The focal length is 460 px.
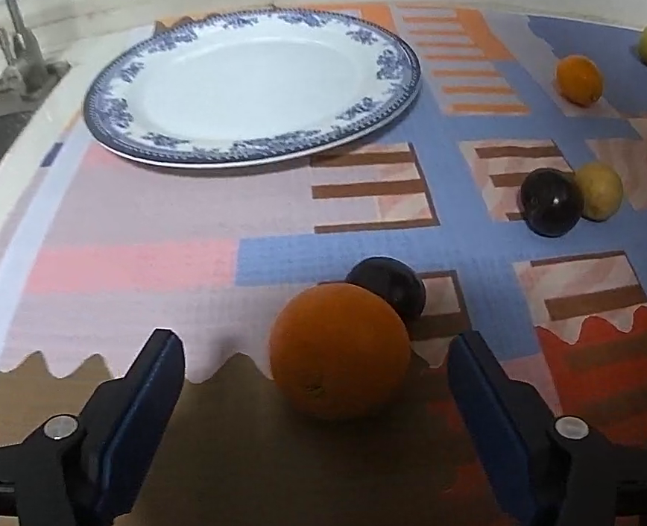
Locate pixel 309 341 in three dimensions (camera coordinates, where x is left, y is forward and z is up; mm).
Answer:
(4, 118, -20)

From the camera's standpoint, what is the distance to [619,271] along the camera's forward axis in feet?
0.560

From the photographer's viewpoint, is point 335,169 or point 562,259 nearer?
point 562,259

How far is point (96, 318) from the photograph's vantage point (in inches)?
6.49

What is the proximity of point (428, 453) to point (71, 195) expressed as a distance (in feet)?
0.675

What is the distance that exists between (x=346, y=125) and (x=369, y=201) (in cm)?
4.6

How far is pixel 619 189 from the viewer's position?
17.7cm

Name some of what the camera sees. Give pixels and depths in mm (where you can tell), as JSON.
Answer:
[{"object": "patterned mat", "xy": [142, 264], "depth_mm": 182}, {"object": "empty blue-rimmed plate", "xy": [399, 63], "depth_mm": 270}, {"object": "dark plum", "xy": [390, 286]}, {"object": "big orange", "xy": [340, 350], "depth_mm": 117}]

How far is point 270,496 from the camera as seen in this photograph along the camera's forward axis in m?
0.123

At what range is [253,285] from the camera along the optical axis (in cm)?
17.5

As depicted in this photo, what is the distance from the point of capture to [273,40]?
316mm

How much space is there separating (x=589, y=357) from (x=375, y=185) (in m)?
0.121

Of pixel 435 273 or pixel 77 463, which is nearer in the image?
pixel 77 463

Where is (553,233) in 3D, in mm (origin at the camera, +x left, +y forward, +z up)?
(-99, 181, 11)

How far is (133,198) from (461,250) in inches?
6.05

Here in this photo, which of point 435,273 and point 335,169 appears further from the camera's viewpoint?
point 335,169

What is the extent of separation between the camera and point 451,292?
0.557ft

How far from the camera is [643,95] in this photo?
0.906 ft
